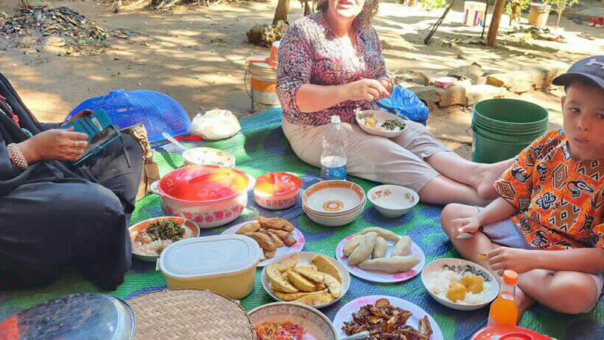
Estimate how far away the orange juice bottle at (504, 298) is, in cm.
169.2
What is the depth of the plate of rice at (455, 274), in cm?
216.2
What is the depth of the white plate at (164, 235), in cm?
239.3
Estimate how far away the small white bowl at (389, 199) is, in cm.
283.2
